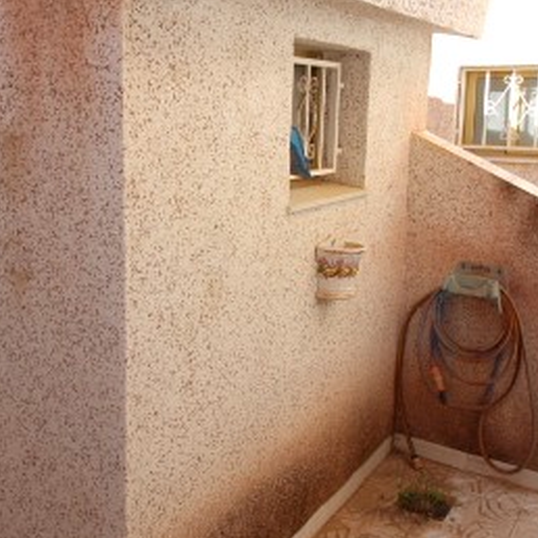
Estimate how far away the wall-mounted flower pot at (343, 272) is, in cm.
381.8
